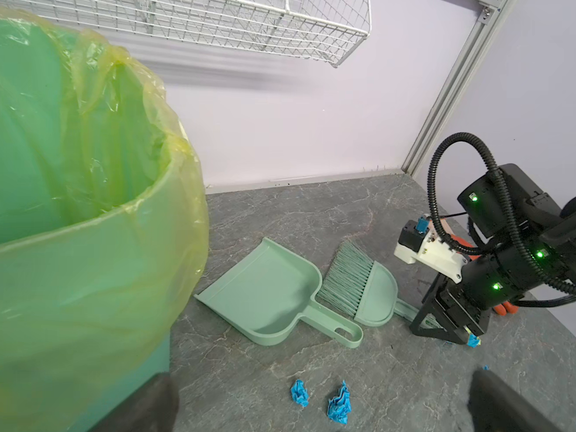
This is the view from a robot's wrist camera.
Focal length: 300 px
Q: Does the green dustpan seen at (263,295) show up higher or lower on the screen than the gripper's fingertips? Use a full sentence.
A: In the camera image, the green dustpan seen at (263,295) appears higher than the gripper's fingertips.
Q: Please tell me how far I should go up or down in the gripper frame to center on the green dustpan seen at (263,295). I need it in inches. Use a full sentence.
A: The gripper's vertical error to the green dustpan seen at (263,295), expressed in its own frame, is 7.2 in down.
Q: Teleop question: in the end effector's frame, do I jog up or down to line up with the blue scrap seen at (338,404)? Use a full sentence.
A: To aim directly at the blue scrap seen at (338,404), the end effector must shift, in its own frame, down.
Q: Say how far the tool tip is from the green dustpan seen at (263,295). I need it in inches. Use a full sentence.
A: The separation between the fingertips and the green dustpan seen at (263,295) measures 13.1 in.
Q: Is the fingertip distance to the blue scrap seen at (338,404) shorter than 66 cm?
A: yes
